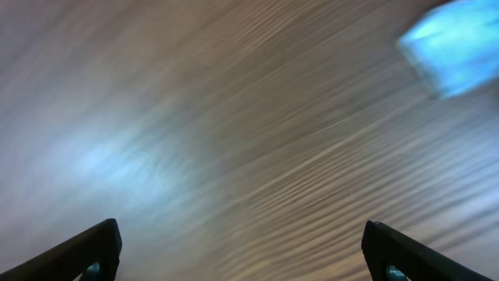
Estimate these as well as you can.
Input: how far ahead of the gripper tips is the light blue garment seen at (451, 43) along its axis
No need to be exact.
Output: 16 centimetres
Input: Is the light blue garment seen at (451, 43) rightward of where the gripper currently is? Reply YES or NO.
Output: YES
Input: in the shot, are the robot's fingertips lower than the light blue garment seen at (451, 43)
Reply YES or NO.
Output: YES
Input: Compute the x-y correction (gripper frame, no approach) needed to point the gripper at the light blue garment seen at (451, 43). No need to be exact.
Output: 18 centimetres to the right, 6 centimetres up
